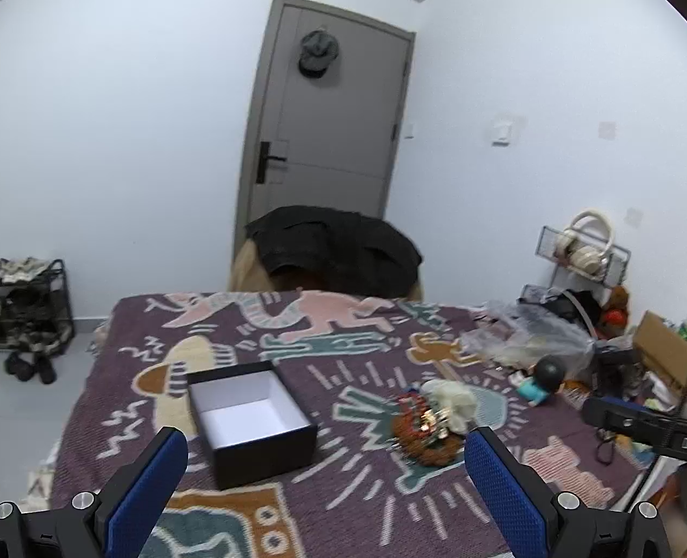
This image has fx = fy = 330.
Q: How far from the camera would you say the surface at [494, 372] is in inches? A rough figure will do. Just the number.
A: 22
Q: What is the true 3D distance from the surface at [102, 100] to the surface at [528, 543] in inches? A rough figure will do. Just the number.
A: 79
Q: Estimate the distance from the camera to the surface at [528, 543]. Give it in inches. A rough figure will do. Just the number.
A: 2
